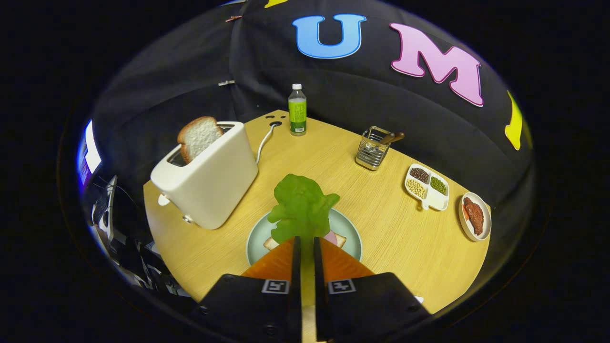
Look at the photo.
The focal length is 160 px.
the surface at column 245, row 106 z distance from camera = 33.0 inches
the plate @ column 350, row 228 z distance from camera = 10.4 inches
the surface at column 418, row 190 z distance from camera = 13.4 inches
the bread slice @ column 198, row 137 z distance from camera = 8.2 inches
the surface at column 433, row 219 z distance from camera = 11.2 inches
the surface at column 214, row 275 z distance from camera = 7.9 inches
